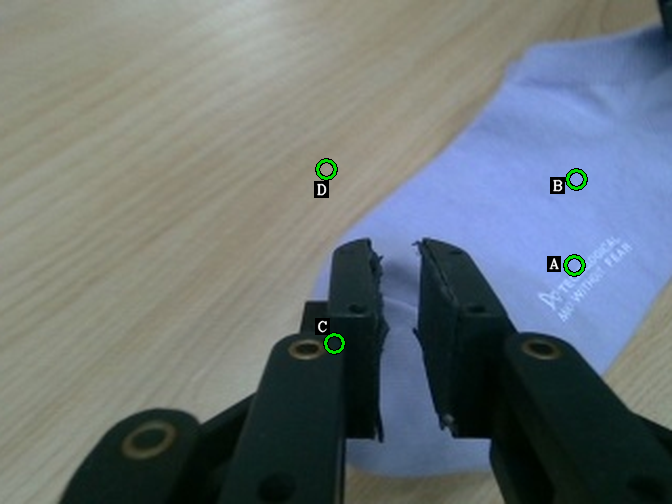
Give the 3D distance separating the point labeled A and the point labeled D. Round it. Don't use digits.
Nine centimetres.
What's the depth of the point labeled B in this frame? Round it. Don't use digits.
Fifteen centimetres.
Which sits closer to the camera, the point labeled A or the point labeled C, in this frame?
The point labeled C.
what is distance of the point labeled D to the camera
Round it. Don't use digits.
Sixteen centimetres.
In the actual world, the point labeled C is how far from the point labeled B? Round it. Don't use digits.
Twelve centimetres.
